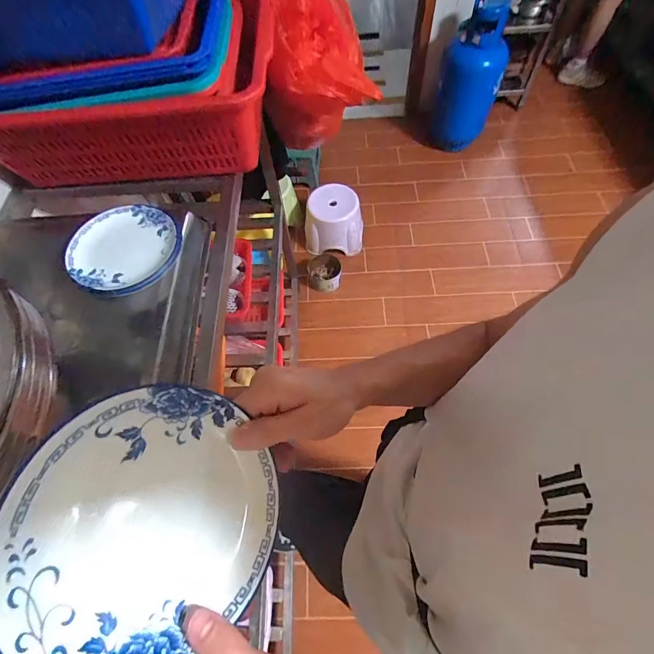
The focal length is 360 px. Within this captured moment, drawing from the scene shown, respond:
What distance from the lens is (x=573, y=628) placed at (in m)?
0.170

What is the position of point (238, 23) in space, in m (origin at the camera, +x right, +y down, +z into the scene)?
(-0.167, -0.568, 0.684)

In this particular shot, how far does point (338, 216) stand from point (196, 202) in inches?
38.46

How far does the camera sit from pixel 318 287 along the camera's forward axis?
5.478ft

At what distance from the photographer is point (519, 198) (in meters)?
1.825

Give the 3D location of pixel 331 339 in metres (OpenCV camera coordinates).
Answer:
(0.020, 0.054, 1.582)

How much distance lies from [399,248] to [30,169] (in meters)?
1.415

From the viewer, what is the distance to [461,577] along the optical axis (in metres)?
0.280

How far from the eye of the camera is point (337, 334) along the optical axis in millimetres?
1589

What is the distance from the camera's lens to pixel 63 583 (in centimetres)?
19.6

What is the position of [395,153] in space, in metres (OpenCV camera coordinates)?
(0.428, -1.081, 2.278)

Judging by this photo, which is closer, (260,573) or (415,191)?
(260,573)

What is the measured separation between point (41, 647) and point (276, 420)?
0.163 m

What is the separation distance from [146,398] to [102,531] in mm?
78

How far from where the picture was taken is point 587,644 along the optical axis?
0.161 m

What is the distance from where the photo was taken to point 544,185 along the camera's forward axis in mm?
1873

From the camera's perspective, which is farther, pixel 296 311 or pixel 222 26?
pixel 296 311

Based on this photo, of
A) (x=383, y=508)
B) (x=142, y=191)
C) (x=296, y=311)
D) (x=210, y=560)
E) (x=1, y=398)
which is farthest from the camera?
(x=296, y=311)

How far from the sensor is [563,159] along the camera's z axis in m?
2.021

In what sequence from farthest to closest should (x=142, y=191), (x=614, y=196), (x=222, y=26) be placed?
(x=614, y=196), (x=142, y=191), (x=222, y=26)

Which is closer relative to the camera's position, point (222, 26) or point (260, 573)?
point (260, 573)

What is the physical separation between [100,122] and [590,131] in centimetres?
247.2

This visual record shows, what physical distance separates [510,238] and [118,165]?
1813 mm
